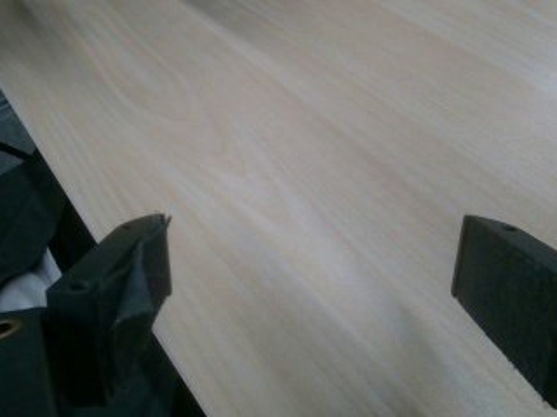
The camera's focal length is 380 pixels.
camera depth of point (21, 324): 0.061 meters
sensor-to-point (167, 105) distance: 0.186 meters
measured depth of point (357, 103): 0.176 meters
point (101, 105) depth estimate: 0.191 meters
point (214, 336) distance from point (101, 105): 0.134 meters
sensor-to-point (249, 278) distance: 0.137 meters
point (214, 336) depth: 0.128 meters
